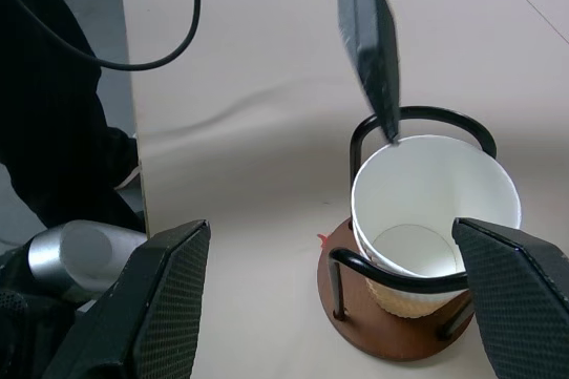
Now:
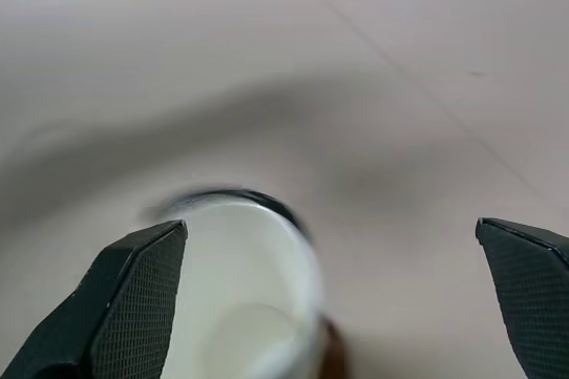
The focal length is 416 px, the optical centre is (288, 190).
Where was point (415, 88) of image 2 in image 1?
[559, 45]
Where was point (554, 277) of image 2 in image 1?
on the gripper
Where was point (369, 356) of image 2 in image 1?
hidden
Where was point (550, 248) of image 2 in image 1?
on the gripper
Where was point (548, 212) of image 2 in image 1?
out of view
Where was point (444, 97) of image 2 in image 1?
out of view
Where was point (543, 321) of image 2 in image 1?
on the gripper
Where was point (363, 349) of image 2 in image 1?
hidden
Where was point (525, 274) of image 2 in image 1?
on the gripper
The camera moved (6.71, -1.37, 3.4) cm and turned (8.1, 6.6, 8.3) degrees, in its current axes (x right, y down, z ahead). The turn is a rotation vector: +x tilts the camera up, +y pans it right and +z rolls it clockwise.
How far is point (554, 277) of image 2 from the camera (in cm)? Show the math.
Match in image 1: it moves with the camera, so can't triangulate
Depth by eye ≈ 7.3 cm
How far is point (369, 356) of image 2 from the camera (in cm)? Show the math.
Match in image 1: hidden, so can't triangulate
Depth by eye ≈ 23.2 cm
